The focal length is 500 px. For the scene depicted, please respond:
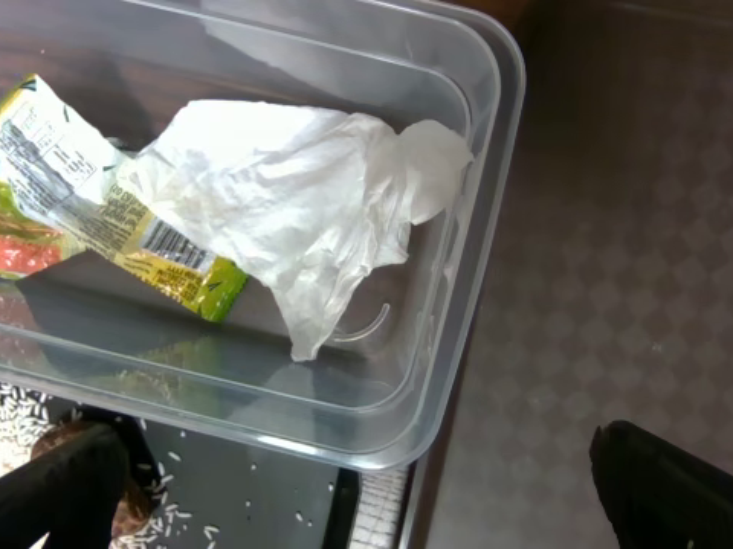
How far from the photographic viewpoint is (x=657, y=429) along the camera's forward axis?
0.23 meters

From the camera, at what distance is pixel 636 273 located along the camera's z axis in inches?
8.95

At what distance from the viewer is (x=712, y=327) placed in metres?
0.23

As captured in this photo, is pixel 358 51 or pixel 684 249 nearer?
pixel 358 51

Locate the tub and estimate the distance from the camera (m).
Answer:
(501, 92), 0.134 m

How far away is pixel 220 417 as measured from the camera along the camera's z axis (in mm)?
143

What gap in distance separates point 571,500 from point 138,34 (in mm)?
299

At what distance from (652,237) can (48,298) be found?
282mm

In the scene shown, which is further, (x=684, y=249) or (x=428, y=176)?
(x=684, y=249)

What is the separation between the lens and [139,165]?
213 millimetres

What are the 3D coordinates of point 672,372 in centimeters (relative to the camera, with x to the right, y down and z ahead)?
(14.1, 4.5, 22.8)

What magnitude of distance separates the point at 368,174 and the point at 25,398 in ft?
0.66

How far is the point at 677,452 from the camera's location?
0.261ft

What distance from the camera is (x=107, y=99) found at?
0.23m

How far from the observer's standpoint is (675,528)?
7.5 cm

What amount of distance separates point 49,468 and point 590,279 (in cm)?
21.8

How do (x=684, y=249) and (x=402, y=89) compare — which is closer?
(x=402, y=89)

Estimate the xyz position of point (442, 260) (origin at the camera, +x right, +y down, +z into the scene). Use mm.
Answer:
(24, -5, 159)
